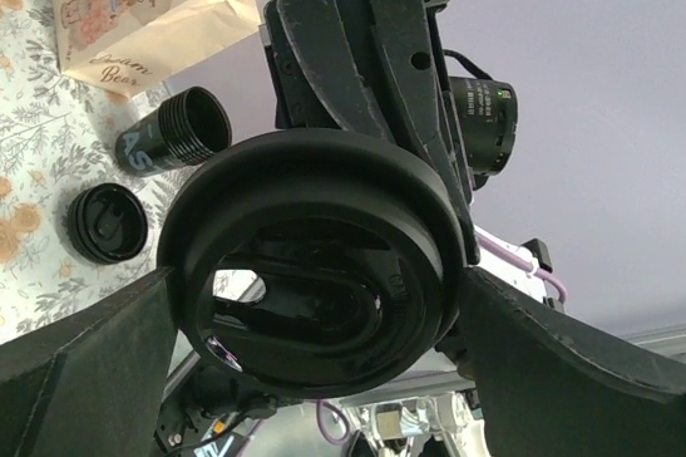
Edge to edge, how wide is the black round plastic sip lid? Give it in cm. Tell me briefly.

Around 8.2 centimeters, I'd say.

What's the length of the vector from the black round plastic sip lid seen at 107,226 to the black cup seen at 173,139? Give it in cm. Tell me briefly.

12.4 centimeters

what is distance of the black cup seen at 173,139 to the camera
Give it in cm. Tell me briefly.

Around 63.5 centimeters.

